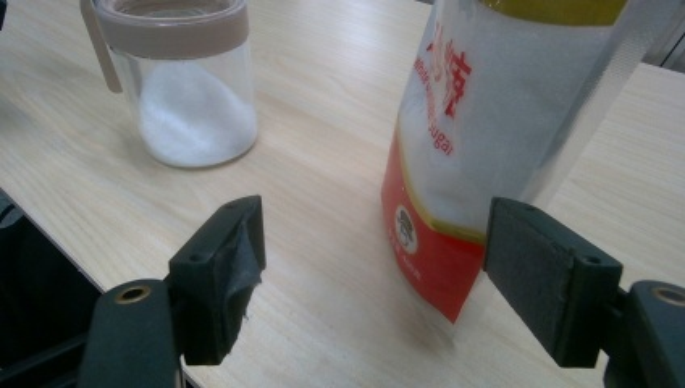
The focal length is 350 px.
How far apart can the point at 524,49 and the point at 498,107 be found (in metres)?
0.02

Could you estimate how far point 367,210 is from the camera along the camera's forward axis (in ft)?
0.72

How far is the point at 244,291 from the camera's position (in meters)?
0.07

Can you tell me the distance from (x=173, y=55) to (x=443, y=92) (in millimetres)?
141

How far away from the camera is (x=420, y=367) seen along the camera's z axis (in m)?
0.15

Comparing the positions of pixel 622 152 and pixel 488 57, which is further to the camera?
pixel 622 152

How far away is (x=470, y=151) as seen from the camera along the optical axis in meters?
0.11

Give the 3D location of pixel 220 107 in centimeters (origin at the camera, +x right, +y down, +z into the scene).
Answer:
(-7.5, -5.3, 21.7)

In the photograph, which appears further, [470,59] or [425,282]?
[425,282]

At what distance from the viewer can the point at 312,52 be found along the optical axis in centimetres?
39.2

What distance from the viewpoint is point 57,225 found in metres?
0.20

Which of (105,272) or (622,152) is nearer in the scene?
(105,272)

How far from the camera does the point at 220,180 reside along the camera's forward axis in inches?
9.13

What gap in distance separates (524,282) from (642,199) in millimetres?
239

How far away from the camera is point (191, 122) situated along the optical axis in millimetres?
214

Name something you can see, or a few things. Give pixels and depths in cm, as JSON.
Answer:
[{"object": "jar", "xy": [189, 89], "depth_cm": 20.0}, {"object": "pouch", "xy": [500, 122], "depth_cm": 10.1}]

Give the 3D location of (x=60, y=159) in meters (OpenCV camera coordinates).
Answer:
(-0.191, -0.024, 0.237)

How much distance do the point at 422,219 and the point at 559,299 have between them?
0.08 metres
